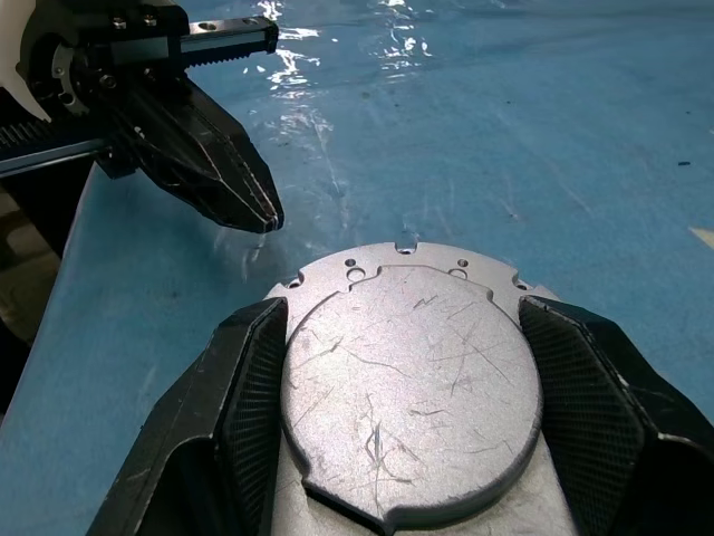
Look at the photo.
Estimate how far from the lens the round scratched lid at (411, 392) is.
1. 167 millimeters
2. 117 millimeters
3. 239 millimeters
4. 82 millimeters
4

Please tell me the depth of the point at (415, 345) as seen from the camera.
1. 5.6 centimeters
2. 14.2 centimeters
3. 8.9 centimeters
3

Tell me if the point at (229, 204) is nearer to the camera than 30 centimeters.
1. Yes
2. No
1

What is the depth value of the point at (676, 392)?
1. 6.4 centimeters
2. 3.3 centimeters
1

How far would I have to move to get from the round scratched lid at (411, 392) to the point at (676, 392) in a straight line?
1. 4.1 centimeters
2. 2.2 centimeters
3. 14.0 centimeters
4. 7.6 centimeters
1

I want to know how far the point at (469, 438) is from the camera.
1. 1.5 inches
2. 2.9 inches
2

